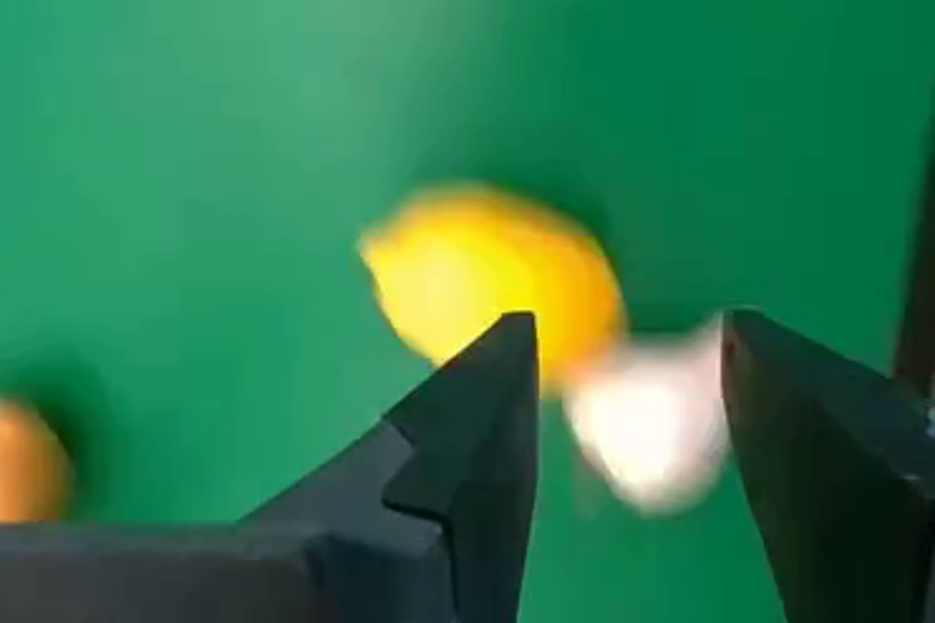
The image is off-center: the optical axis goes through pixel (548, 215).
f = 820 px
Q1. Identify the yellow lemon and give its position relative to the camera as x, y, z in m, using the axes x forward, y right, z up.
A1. (0.217, -0.015, -0.015)

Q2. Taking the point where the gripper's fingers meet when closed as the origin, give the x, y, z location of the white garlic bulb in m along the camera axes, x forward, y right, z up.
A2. (0.126, 0.019, -0.040)

